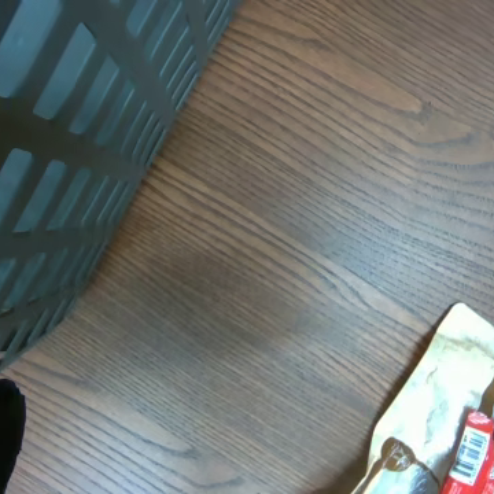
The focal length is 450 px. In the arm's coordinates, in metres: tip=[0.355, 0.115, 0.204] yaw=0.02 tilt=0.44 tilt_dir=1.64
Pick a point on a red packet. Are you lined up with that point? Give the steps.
Red packet: pixel (475, 457)
Where the gripper would land: (258, 292)
Gap right in the picture: about 0.137 m
Gap up in the picture: about -0.101 m
Picture right, in the arm's axes = (cos(yaw), sin(yaw)) = (cos(0.02), sin(0.02)) = (1.000, 0.020)
Picture up, in the arm's axes = (-sin(yaw), cos(yaw)) = (-0.020, 1.000)
Move = gap right * picture right + gap up * picture up = 0.137 * (1.000, 0.020) + (-0.101) * (-0.020, 1.000) = (0.139, -0.098) m
New position = tip + move = (0.355, 0.115) + (0.139, -0.098) = (0.494, 0.017) m
Distance to move = sqrt(0.139^2 + (-0.098)^2) = 0.170 m
Lined up (within 0.02 m)? 0.170 >= 0.02, so no
